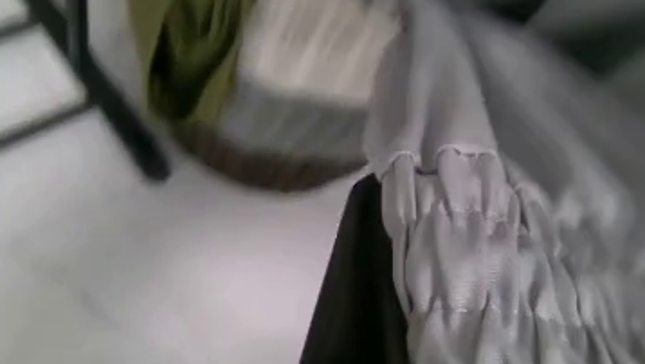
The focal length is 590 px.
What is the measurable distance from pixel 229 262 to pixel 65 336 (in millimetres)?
222

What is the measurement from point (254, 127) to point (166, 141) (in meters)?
0.240

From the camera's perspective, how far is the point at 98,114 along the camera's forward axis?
2.693 feet

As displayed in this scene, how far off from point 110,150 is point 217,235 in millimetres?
186

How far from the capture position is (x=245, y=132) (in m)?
0.662

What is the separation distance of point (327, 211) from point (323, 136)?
0.246m

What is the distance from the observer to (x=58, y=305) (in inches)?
28.37

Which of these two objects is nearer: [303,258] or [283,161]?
[283,161]

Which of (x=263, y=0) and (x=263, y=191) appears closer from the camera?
(x=263, y=0)

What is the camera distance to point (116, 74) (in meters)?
0.848

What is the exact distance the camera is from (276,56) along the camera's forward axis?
20.20 inches

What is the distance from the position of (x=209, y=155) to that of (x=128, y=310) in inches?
8.87

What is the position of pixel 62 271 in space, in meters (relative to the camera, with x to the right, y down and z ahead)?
(-0.324, 0.112, 0.736)

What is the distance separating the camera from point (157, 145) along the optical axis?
32.41 inches

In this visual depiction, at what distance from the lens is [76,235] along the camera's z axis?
2.485 feet

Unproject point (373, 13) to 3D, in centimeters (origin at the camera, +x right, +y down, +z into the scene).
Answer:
(4.1, -13.1, 45.7)

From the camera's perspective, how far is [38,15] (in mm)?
824

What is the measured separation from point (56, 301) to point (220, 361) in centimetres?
21.5

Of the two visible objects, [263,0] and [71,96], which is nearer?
[263,0]

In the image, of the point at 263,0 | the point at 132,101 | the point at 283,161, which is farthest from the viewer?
the point at 132,101

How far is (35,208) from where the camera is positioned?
75.3 centimetres

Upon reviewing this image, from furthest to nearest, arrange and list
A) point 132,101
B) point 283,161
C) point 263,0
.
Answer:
point 132,101
point 283,161
point 263,0

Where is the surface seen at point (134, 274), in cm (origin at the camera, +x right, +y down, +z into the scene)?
(-24.3, 12.2, 76.3)
